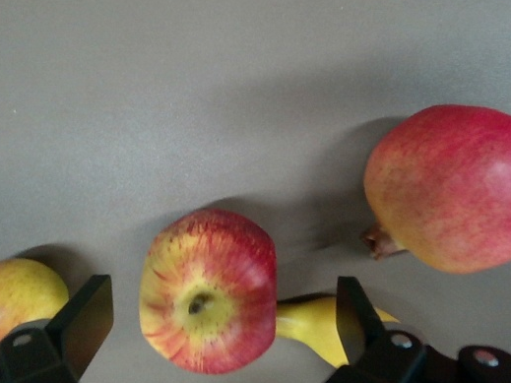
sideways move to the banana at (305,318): 4.1 centimeters to the right
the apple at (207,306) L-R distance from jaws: 0.7 centimeters to the left
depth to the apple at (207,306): 16.4 centimeters
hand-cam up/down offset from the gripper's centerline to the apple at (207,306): 0.4 centimeters down
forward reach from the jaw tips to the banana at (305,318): 3.7 centimeters
